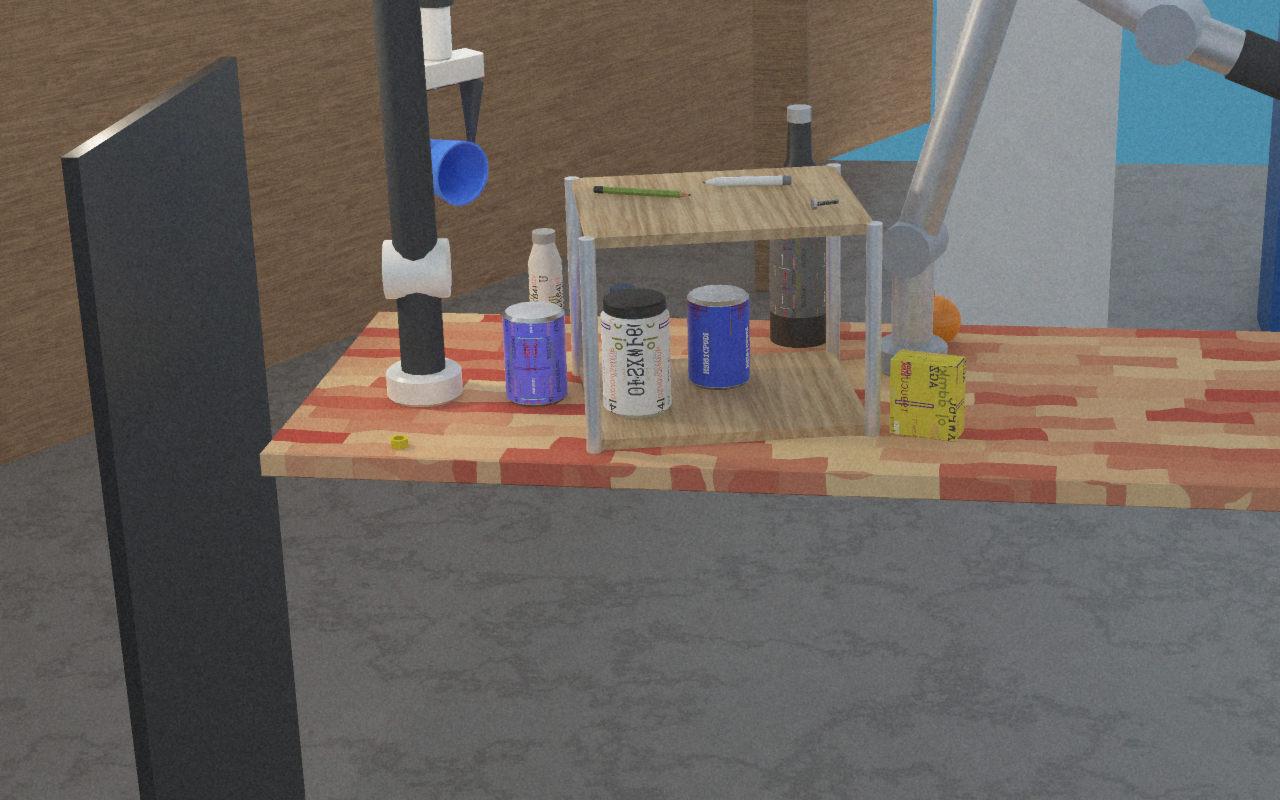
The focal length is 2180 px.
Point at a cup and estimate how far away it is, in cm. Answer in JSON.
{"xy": [458, 170], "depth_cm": 301.4}
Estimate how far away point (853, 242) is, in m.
6.27
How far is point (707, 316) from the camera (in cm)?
255.7
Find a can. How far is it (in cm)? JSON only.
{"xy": [718, 337], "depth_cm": 256.3}
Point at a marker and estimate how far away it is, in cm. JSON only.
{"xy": [749, 181], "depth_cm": 254.4}
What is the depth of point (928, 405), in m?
2.45
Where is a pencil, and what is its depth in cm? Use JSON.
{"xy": [639, 192], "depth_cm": 252.0}
